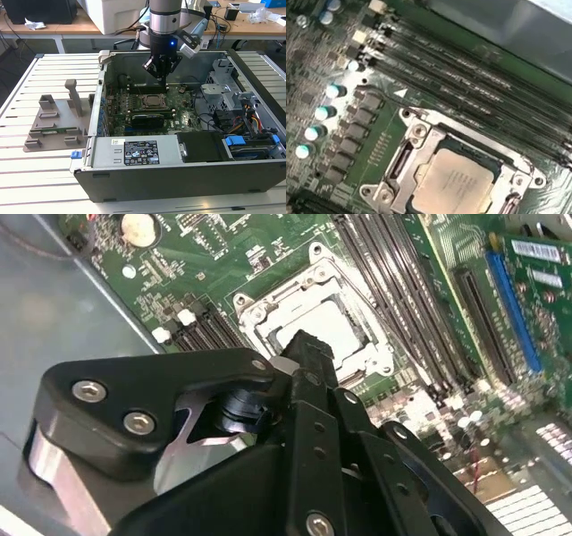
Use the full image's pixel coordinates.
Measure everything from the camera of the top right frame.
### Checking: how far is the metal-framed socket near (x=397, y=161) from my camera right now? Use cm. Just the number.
23.6

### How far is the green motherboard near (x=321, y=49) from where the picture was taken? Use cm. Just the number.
24.1

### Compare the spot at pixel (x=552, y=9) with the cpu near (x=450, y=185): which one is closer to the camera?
spot at pixel (x=552, y=9)

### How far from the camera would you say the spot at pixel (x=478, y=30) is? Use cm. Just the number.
22.6

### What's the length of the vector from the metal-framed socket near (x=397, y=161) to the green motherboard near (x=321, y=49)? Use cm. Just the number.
8.4

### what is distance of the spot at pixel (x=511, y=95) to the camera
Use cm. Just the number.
22.9

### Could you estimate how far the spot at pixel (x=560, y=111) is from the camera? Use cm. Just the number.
22.7

